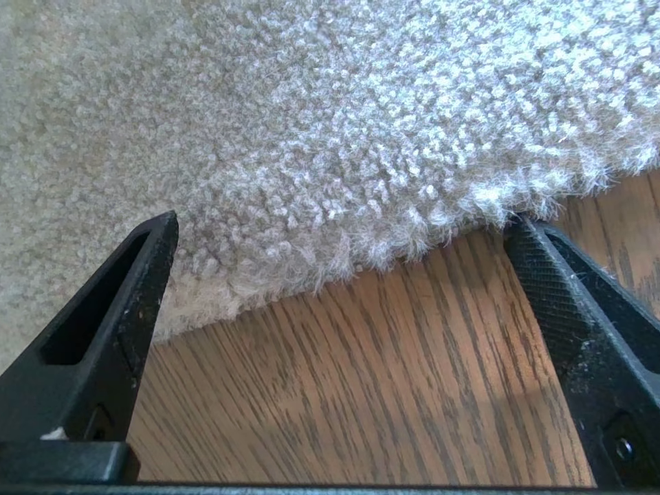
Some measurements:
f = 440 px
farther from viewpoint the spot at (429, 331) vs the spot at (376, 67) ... the spot at (429, 331)
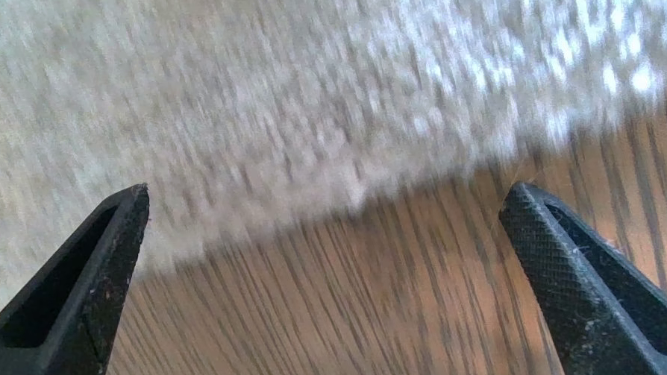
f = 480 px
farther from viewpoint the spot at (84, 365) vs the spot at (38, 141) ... the spot at (38, 141)
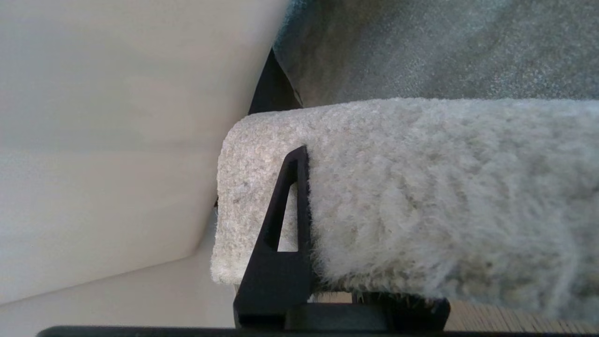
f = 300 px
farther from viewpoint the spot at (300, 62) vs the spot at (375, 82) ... the spot at (300, 62)
